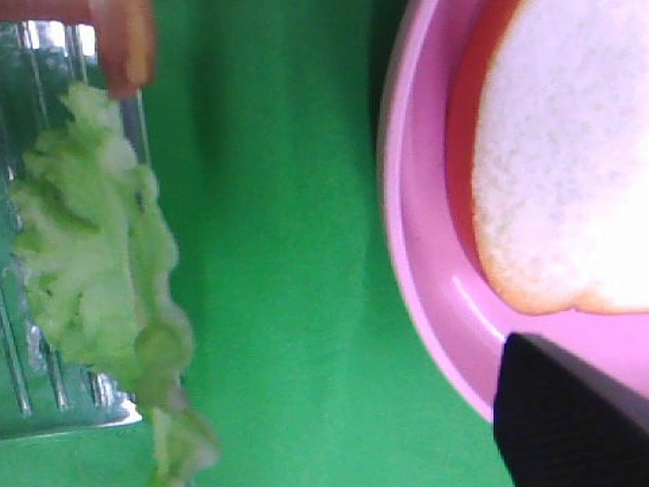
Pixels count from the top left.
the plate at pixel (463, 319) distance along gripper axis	6 cm
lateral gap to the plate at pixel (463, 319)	right 6 cm
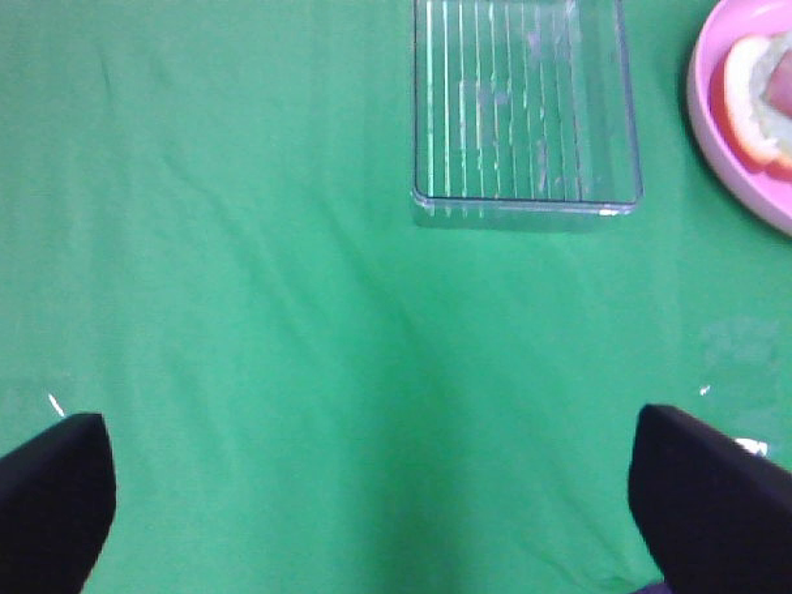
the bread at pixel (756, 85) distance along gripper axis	34 cm
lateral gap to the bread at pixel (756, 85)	right 26 cm
